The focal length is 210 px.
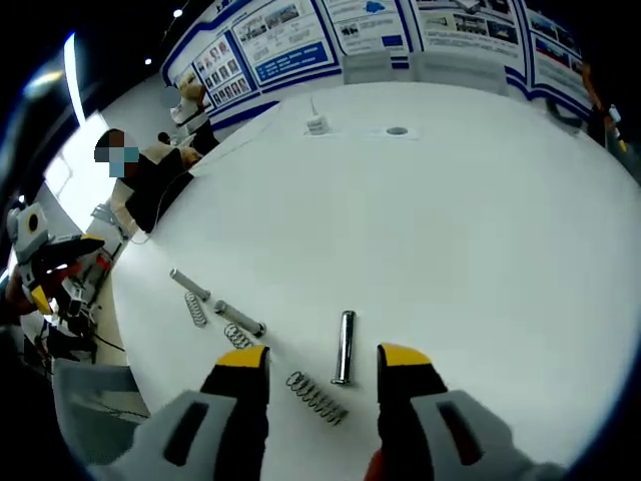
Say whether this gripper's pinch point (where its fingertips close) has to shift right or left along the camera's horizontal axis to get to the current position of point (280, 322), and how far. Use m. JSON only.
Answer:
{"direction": "left", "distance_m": 0.044}

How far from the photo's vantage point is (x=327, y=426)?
116 millimetres

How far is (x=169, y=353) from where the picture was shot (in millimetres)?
191

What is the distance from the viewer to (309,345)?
16.2 centimetres

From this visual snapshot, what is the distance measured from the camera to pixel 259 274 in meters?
0.224

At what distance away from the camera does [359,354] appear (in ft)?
0.481

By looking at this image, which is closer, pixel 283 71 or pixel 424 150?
pixel 424 150

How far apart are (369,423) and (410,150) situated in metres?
0.348

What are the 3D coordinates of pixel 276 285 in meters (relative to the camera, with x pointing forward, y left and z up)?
(0.209, 0.048, -0.038)

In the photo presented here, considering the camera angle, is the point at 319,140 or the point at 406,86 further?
the point at 406,86

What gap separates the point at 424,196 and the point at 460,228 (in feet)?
0.199

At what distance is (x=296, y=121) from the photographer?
0.534 meters

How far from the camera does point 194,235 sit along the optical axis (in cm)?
32.3

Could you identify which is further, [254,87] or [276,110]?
[254,87]

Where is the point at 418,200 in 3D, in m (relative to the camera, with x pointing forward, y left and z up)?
(0.222, -0.108, 0.054)

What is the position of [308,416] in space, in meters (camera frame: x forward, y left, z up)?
(0.124, 0.012, -0.130)

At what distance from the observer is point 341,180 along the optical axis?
0.284 m

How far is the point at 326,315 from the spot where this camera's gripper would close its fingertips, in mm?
50

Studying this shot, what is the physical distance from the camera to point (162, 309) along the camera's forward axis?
0.789 ft

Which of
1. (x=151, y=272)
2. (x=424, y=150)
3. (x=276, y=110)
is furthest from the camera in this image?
(x=276, y=110)

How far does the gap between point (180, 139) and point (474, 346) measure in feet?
8.912

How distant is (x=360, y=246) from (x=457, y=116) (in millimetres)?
418

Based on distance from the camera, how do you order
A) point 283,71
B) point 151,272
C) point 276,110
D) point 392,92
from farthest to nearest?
1. point 283,71
2. point 276,110
3. point 392,92
4. point 151,272

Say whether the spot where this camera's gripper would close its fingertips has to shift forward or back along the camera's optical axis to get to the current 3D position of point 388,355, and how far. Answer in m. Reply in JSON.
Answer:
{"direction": "back", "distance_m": 0.036}

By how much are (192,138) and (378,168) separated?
7.056ft

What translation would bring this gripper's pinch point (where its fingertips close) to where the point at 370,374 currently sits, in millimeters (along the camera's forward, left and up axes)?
(9, -30, -32)

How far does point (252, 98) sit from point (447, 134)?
2989 mm
